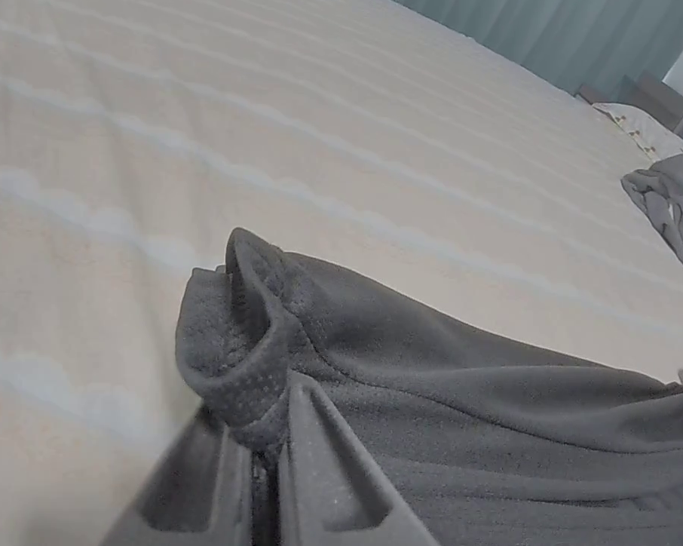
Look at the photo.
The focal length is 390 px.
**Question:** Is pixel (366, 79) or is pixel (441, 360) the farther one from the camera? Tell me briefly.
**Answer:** Pixel (366, 79) is the farther one.

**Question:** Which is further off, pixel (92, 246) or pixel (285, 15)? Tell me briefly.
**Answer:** Farther: pixel (285, 15)

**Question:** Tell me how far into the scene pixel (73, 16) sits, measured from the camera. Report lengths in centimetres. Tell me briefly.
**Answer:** About 24.6 centimetres.

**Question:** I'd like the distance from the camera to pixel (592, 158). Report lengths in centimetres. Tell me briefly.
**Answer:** The camera is 65.7 centimetres from pixel (592, 158).

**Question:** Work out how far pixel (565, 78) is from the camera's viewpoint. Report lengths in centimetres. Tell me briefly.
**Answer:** Roughly 152.0 centimetres.

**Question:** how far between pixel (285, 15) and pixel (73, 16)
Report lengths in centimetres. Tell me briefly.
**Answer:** I get 30.1 centimetres.

